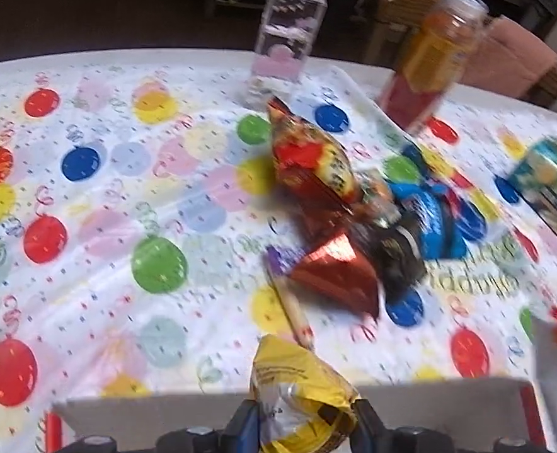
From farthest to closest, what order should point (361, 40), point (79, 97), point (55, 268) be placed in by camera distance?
point (361, 40) > point (79, 97) > point (55, 268)

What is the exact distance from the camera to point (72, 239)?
36.6 centimetres

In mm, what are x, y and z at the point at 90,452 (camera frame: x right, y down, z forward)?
(-42, 47, 87)

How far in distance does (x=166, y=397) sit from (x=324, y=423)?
10.3cm

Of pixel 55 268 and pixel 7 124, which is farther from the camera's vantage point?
pixel 7 124

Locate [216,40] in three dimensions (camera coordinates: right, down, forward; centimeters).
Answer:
(-26.2, -77.8, 183.9)

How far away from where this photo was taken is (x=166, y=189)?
41.8 centimetres

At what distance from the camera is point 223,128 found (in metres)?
0.481

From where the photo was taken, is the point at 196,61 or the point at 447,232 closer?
the point at 447,232

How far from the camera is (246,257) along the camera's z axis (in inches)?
15.49

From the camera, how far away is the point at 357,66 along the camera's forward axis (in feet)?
2.025

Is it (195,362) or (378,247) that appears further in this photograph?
(378,247)

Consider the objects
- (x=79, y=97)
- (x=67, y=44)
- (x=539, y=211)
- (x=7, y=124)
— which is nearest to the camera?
(x=7, y=124)

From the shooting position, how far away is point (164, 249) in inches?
14.97

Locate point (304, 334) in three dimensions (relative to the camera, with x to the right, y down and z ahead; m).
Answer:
(0.019, 0.083, 0.356)

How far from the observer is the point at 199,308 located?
35.5 centimetres

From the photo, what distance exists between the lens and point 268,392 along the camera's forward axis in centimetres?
13.9

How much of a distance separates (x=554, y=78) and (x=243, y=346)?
2.923 feet

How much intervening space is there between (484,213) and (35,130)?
18.91 inches

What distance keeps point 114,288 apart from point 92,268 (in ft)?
0.084

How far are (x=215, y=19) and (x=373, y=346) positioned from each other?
6.277 ft

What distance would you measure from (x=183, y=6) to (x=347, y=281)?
1993 mm

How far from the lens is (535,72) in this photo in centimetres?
84.4
